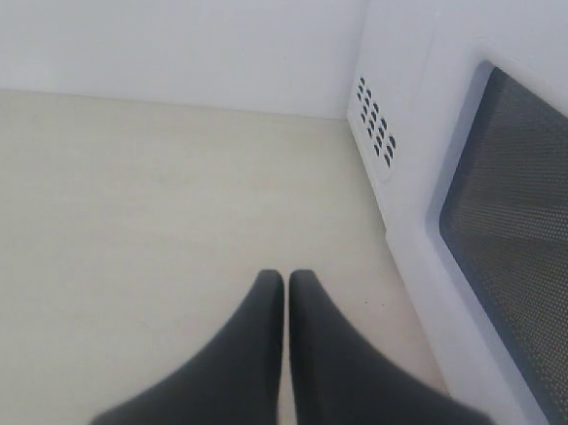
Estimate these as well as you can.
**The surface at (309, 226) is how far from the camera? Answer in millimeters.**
approximately 428mm

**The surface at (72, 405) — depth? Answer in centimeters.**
approximately 27.1cm

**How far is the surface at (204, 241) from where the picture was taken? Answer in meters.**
approximately 0.396m

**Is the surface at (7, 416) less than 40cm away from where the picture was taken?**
yes

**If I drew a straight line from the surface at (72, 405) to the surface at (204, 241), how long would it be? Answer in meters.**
approximately 0.158m

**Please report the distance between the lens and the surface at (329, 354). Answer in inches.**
approximately 3.0in

